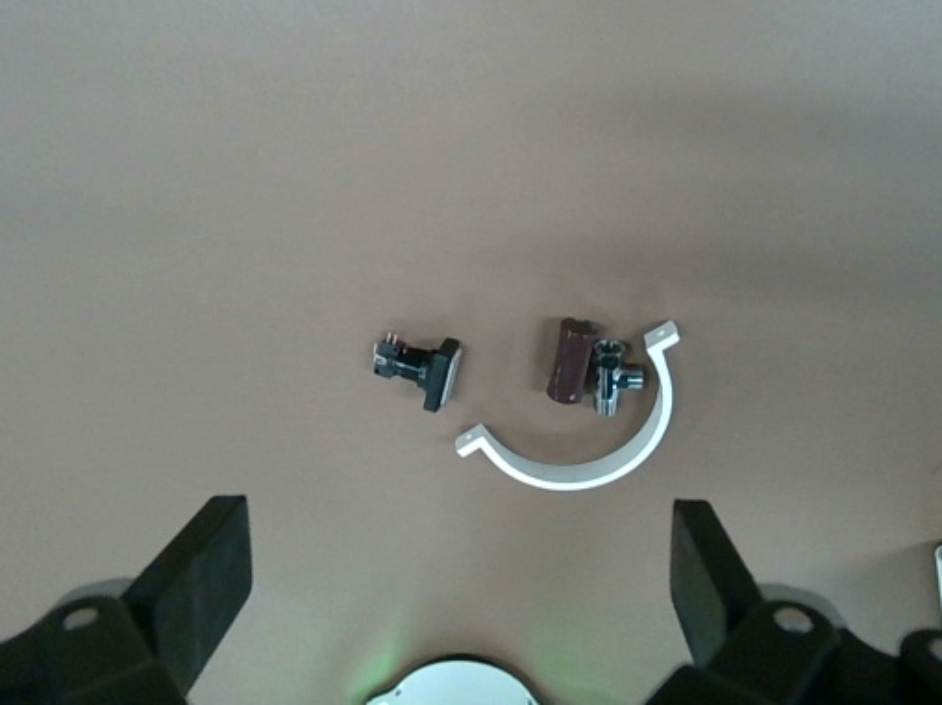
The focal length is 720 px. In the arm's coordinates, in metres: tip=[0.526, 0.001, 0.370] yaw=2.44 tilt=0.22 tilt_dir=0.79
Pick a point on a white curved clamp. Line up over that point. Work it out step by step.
White curved clamp: pixel (563, 478)
Where the gripper would land: (499, 197)
Offset right in the image ≈ 0.046 m
Offset up in the image ≈ -0.233 m
Image right, in the arm's axes = (cos(yaw), sin(yaw)) = (cos(2.44), sin(2.44)) = (-0.764, 0.645)
Image up, in the arm's axes = (-sin(yaw), cos(yaw)) = (-0.645, -0.764)
Move = offset right × image right + offset up × image up = 0.046 × (-0.764, 0.645) + (-0.233) × (-0.645, -0.764) = (0.115, 0.208) m
Goal = tip + move = (0.526, 0.001) + (0.115, 0.208) = (0.641, 0.209) m
Length of the move = √(0.115² + 0.208²) = 0.238 m
Already lined up (within 0.02 m)? 0.238 ≥ 0.02, so no
